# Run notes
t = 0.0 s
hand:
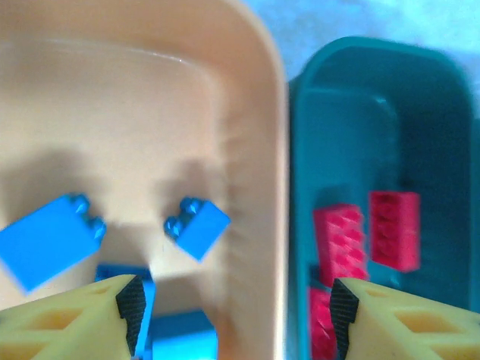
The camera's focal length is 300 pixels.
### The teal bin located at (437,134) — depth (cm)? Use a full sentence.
The distance from the camera to the teal bin located at (437,134) is 24.3 cm.

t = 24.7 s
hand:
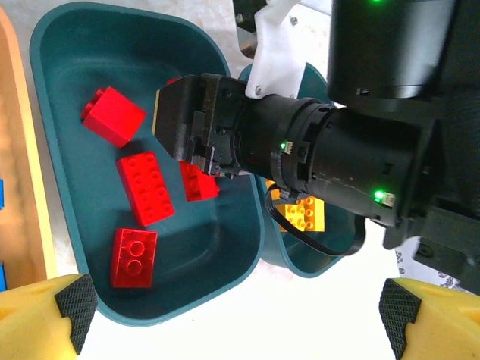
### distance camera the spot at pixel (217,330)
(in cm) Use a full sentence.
The range from the camera to the spot at pixel (217,330) is 32.0 cm.

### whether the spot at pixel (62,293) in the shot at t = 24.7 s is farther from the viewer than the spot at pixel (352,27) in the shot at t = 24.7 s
No

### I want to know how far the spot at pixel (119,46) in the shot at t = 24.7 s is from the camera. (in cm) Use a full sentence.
Seen from the camera, the spot at pixel (119,46) in the shot at t = 24.7 s lies at a depth of 27.1 cm.

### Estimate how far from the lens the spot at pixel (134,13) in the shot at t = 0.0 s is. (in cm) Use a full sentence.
Relative to the camera, the spot at pixel (134,13) in the shot at t = 0.0 s sits at a depth of 15.1 cm.

